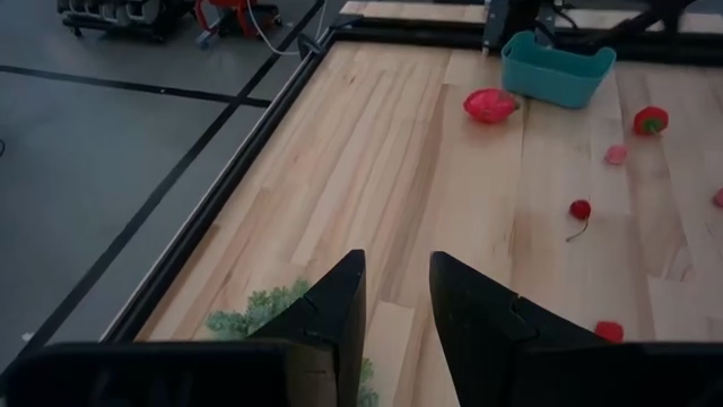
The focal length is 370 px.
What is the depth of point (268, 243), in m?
0.47
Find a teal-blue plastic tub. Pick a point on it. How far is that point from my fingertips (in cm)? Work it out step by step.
Where the fingertips would meet: at (398, 271), depth ≈ 11.0 cm
Teal-blue plastic tub: at (554, 75), depth ≈ 53.6 cm
Forward = object depth − fingertip depth = 53.6 − 11.0 = 42.6 cm
Right of the fingertips ≈ 27.1 cm
Down from the fingertips ≈ -21.4 cm
Straight-line distance = √(forward² + right² + down²) = √(42.6² + 27.1² + (-21.4)²) = 54.8 cm
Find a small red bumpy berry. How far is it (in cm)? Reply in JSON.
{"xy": [581, 209], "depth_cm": 44.4}
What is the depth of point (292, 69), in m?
2.38
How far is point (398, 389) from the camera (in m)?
0.35
